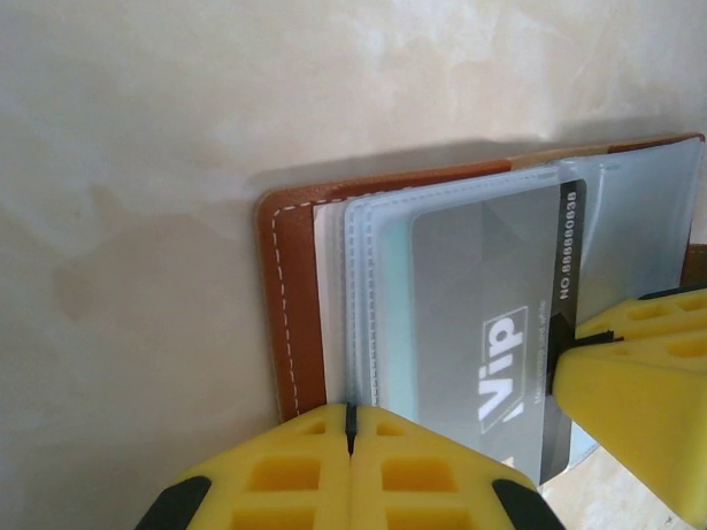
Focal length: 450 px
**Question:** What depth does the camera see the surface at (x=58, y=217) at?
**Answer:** 6.1 cm.

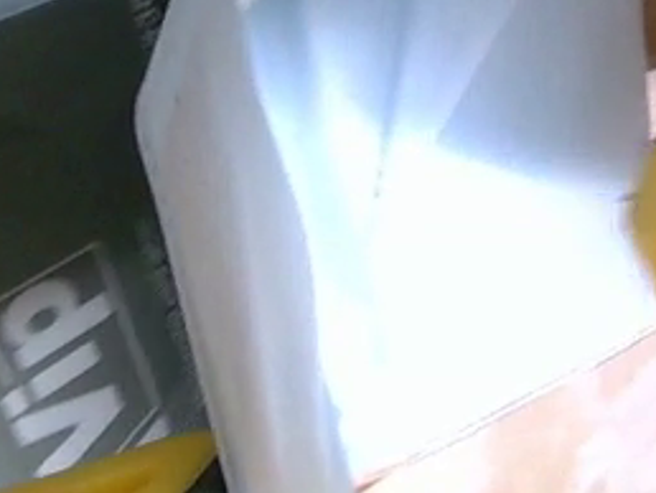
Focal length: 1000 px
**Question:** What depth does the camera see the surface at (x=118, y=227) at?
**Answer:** 12.2 cm.

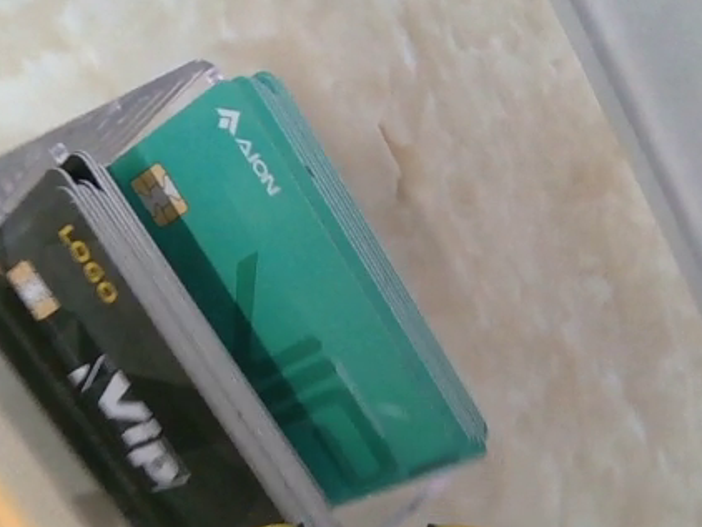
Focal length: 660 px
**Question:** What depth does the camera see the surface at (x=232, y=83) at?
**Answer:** 12.3 cm.

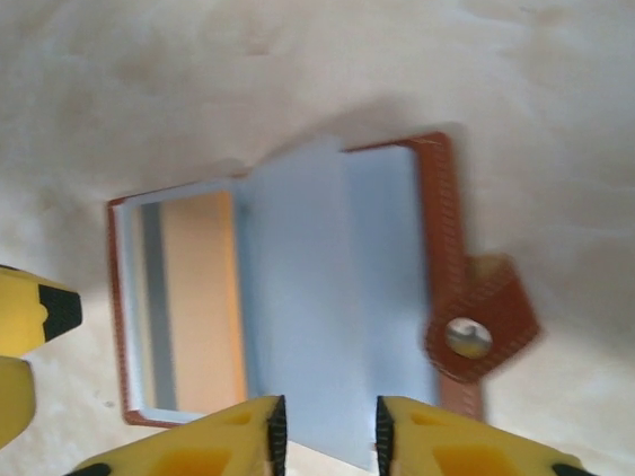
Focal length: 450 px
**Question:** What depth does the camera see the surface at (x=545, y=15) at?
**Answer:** 13.0 cm.

